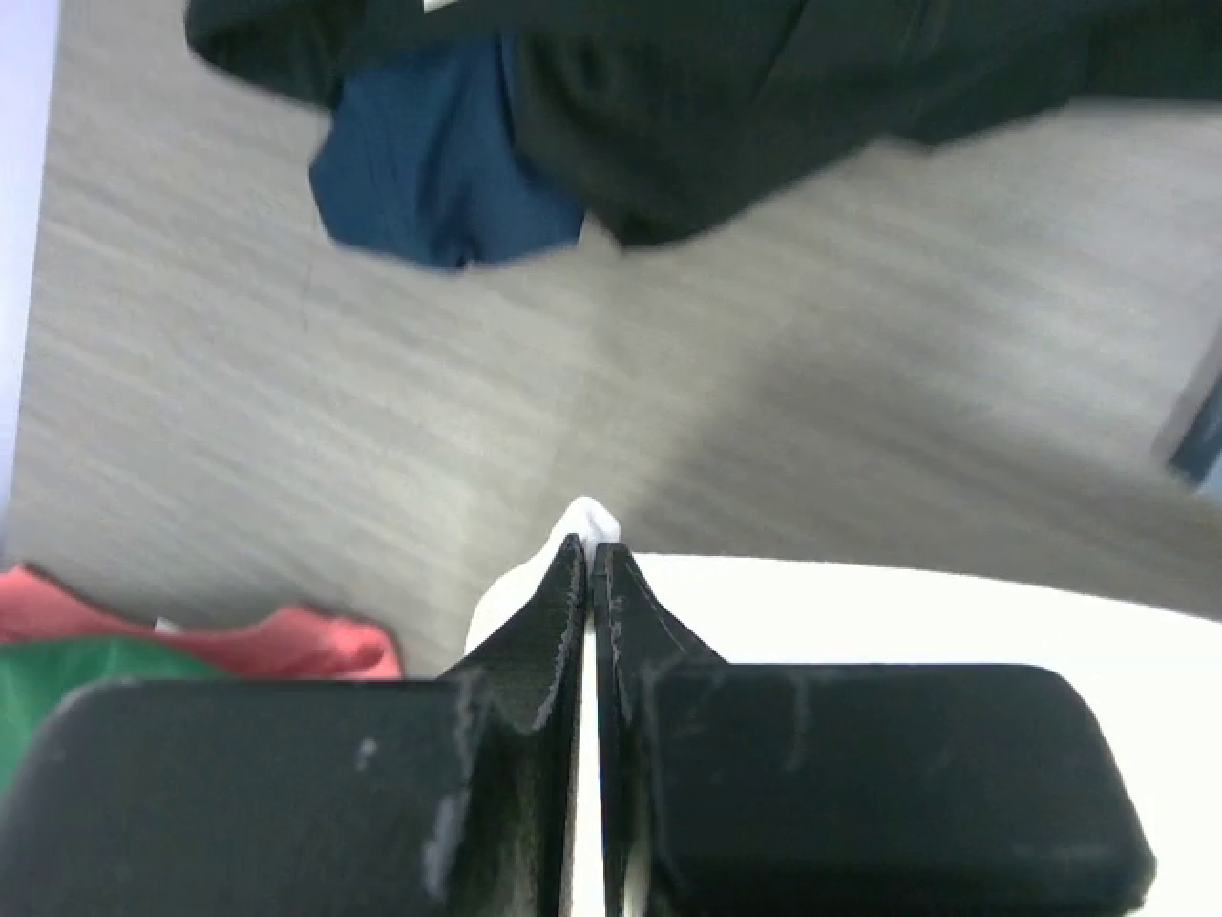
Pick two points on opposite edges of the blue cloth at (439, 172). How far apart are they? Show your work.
True span ≈ 5.6 cm
Endpoints: (405, 56), (466, 265)
Span in the image = √((466 − 405)² + (265 − 56)²) = 218 px
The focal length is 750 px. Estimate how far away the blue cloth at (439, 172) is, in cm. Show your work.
Depth = focal length × true span ÷ span in the image = 750 × 5.6 ÷ 218 = 19.3 cm
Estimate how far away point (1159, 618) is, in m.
0.201
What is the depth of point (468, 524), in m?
0.273
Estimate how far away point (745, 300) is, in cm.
22.7
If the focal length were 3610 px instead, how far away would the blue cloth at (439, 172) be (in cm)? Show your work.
Depth = focal length × true span ÷ span in the image = 3610 × 5.6 ÷ 218 = 92.7 cm
